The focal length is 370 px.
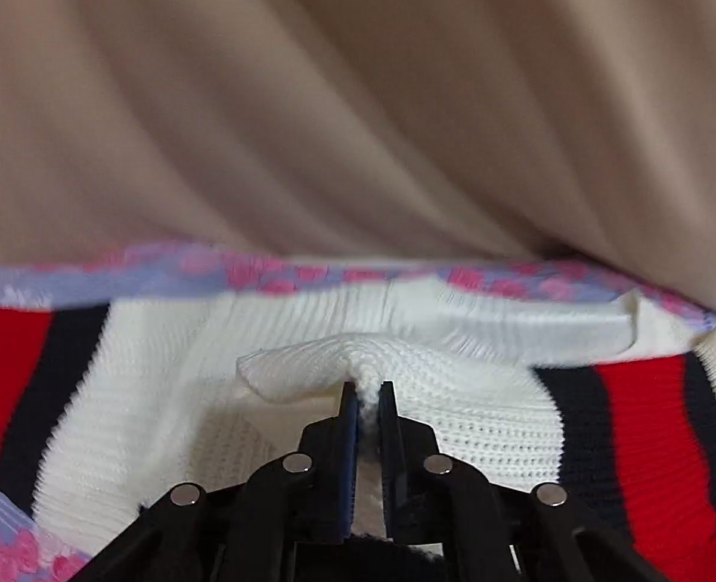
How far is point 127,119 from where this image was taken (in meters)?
0.173

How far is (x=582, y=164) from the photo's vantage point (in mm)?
163

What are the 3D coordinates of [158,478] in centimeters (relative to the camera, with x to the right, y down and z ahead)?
(-9.5, 8.8, 13.8)

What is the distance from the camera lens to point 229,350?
0.623ft

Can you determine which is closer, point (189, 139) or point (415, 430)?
point (415, 430)

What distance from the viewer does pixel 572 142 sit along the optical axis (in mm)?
154

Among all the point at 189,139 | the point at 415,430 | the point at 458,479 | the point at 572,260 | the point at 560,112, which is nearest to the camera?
the point at 458,479

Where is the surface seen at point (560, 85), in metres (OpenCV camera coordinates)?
(0.091, -0.094, 0.128)

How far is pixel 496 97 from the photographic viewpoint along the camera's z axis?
5.83 inches

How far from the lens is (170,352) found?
0.182m

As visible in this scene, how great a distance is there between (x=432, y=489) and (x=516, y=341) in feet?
0.543

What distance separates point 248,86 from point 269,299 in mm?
124

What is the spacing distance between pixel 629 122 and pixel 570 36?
55 millimetres

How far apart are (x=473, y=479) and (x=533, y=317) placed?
0.187 metres

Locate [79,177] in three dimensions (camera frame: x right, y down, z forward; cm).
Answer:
(-20.0, -8.2, 19.7)

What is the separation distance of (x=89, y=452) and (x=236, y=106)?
8.04 inches

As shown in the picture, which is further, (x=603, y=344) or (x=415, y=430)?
(x=603, y=344)

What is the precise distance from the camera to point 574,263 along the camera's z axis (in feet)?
0.896

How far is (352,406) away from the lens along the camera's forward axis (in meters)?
0.109

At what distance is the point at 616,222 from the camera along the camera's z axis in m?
0.191

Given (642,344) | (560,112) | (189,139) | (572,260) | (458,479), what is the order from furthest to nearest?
(572,260) > (642,344) > (189,139) > (560,112) > (458,479)

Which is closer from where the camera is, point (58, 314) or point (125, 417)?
point (125, 417)

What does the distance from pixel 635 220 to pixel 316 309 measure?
0.214 m
